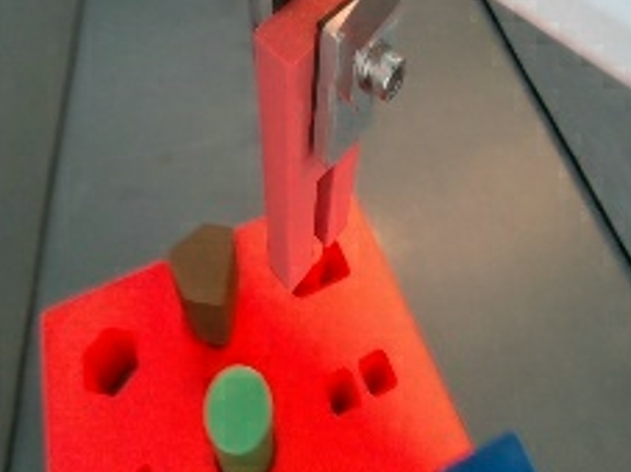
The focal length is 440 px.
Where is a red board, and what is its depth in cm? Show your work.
Pixel: (365, 415)
Edges: (45, 393), (439, 379)
Apparent size = √((439 - 45)² + (393 - 379)²) = 394 px
Real size ≈ 24.3 cm
Depth = focal length · real size / apparent size = 440 · 24.3 / 394 = 27.1 cm
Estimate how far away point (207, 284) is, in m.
0.243
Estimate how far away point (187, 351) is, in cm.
27.8
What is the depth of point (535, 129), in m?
0.438
